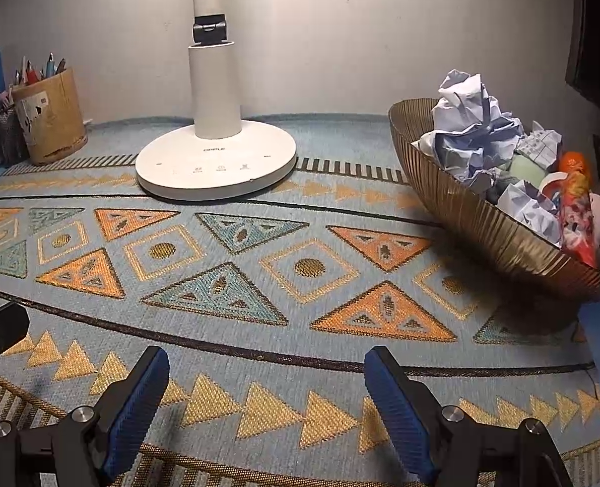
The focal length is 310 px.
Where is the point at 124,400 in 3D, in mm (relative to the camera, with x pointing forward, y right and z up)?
(70, -49, -45)

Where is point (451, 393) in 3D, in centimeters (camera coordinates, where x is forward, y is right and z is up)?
(13.4, 8.1, -7.5)

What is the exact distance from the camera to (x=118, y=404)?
0.221ft

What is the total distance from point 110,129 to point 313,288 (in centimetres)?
39.4

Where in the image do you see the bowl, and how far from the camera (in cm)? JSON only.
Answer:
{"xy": [481, 224], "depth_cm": 14.8}

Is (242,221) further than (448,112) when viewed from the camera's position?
Yes

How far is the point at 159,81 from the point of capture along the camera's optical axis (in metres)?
0.33

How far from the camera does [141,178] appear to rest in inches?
9.59

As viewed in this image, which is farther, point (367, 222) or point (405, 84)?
point (405, 84)

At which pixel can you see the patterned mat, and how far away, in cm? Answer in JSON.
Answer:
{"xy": [261, 264], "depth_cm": 19.5}

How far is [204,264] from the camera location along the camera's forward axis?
192mm

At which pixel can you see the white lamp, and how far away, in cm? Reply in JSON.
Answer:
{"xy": [214, 162], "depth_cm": 26.1}

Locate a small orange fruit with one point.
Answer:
(572, 160)

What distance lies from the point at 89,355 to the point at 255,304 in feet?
0.33

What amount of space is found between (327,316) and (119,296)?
4.99 inches

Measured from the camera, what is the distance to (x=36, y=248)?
0.629 ft

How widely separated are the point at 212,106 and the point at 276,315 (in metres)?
0.22

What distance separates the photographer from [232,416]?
121mm

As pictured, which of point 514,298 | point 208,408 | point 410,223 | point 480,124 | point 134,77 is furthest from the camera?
point 134,77

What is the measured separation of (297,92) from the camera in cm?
34.0

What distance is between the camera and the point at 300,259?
200 mm

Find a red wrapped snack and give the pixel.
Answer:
(577,219)
